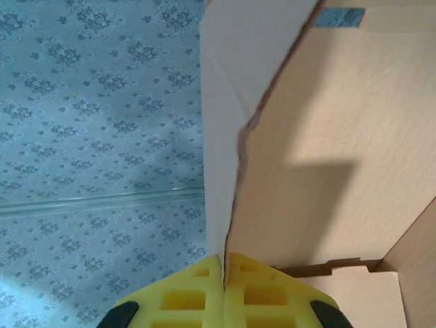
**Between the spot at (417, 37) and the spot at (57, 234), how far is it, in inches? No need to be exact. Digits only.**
34

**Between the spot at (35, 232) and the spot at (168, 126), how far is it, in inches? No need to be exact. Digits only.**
19

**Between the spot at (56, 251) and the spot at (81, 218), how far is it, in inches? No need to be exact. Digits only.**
4

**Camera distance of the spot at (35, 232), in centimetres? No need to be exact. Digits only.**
74

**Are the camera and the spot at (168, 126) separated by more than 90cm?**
nope

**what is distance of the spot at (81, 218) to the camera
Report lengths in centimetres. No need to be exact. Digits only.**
78

